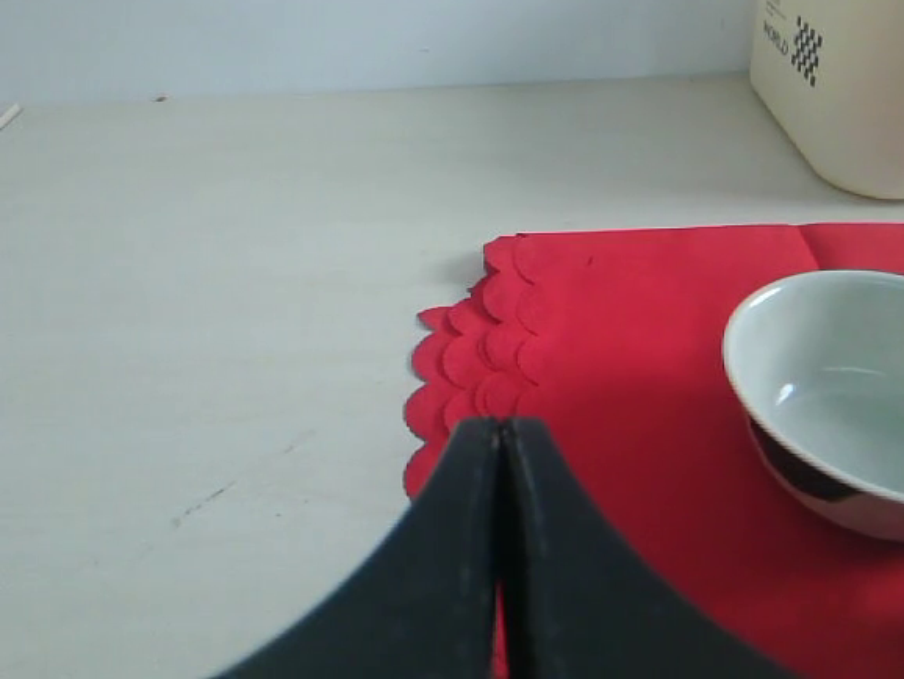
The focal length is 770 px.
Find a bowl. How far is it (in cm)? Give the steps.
Location: (876, 399)
Edges: (861, 271), (861, 532)
Span in pixels = 532 - 271 = 261 px
Actual span: about 10.4 cm
Distance from the camera = focal length * actual span / span in pixels = 770 * 10.4 / 261 = 30.7 cm
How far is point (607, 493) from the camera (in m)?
0.304
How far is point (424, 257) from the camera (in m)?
0.458
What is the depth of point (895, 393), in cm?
32.3
